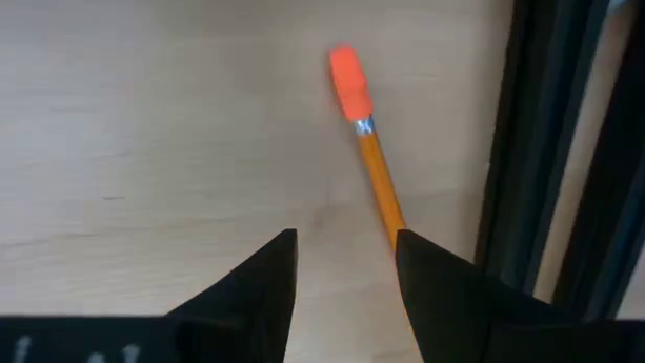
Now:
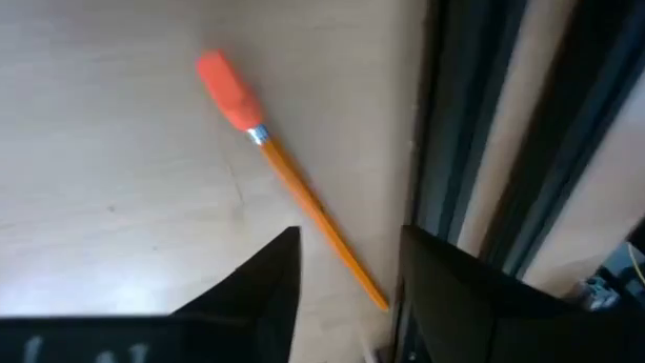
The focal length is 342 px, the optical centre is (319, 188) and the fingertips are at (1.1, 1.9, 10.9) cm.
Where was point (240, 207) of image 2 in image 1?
[324, 213]
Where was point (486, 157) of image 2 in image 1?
[563, 187]
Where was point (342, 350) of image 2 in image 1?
out of view
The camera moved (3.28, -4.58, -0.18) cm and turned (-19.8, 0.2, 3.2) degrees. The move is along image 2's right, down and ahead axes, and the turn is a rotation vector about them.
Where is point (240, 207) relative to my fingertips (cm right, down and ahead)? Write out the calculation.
Same point in image 1: (324, 213)
Lens distortion: small
Corrected for the turn = (324, 213) rotated by (19.8, -0.2, -3.2) degrees = (321, 92)
Disparity in y = 92 - 207 = -115 px
Pixels from centre = 92 - 188 = -96 px
Depth = (focal length · move down - pixels from centre · move ahead) / disparity = (342 · (-4.58) - (-96) · (-0.18)) / (-115) = (-1566.36 - 17.28) / (-115) = -1583.64 / (-115) = 13.8 cm
Right of the camera = (x - centre x) · depth / focal length = (240 - 319) · 13.8 / 342 = -3.2 cm
Down from the camera = (y - centre y) · depth / focal length = (207 - 188) · 13.8 / 342 = 0.8 cm
From the fingertips = (right, down, depth) - fingertips = (-3.2, 0.8, 13.8) - (1.1, 1.9, 10.9) = (-4.3, -1.1, 2.9) cm
Is that point where the fingertips would close? no
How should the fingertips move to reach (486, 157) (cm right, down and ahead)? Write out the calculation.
Same point in image 1: (563, 187)
Lens distortion: small
Corrected for the turn = (563, 187) rotated by (19.8, -0.2, -3.2) degrees = (575, 49)
Disparity in y = 49 - 157 = -108 px
Pixels from centre = 49 - 188 = -139 px
Depth = (focal length · move down - pixels from centre · move ahead) / disparity = (342 · (-4.58) - (-139) · (-0.18)) / (-108) = (-1566.36 - 25.02) / (-108) = -1591.38 / (-108) = 14.7 cm
Right of the camera = (x - centre x) · depth / focal length = (486 - 319) · 14.7 / 342 = 7.2 cm
Down from the camera = (y - centre y) · depth / focal length = (157 - 188) · 14.7 / 342 = -1.3 cm
From the fingertips = (right, down, depth) - fingertips = (7.2, -1.3, 14.7) - (1.1, 1.9, 10.9) = (6.1, -3.2, 3.8) cm
Is that point where the fingertips would close? no
